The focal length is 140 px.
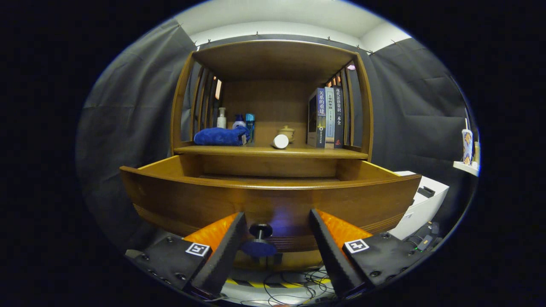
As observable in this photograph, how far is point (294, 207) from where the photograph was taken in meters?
0.149

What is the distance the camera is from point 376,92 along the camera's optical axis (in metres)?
0.780

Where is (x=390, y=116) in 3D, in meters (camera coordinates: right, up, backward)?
(0.925, 0.399, -0.810)

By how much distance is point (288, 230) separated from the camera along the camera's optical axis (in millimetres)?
155

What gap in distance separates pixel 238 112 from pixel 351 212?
664mm

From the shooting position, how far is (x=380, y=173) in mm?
247

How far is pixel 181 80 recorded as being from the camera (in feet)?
0.900

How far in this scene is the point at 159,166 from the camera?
0.781 ft

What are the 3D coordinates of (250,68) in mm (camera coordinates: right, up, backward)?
(-115, 446, -470)

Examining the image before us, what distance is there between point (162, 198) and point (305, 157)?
1.002 feet

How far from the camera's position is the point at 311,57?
1.183ft

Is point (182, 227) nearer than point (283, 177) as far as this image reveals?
Yes

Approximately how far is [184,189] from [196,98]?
0.423m

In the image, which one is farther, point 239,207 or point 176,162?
point 176,162

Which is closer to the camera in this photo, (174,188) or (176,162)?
(174,188)

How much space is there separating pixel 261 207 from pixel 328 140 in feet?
1.287

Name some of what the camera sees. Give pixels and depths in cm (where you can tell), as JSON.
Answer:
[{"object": "dark knob", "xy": [260, 231]}, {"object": "square black-and-white fiducial marker", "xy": [356, 245], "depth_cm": 6.4}, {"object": "flat matte black mounting block", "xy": [170, 260]}]

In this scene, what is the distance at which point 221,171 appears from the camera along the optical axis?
0.485m
